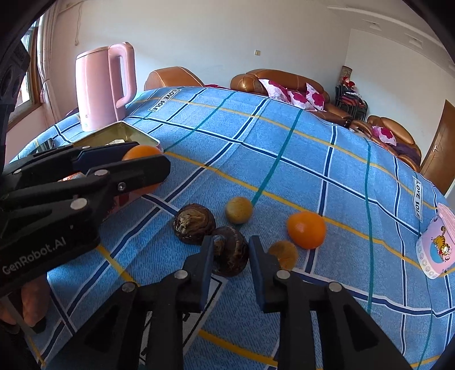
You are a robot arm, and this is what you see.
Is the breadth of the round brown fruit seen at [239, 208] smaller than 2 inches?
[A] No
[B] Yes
[B]
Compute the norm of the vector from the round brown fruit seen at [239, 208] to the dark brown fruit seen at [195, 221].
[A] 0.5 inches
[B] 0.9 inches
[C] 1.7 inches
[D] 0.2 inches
[C]
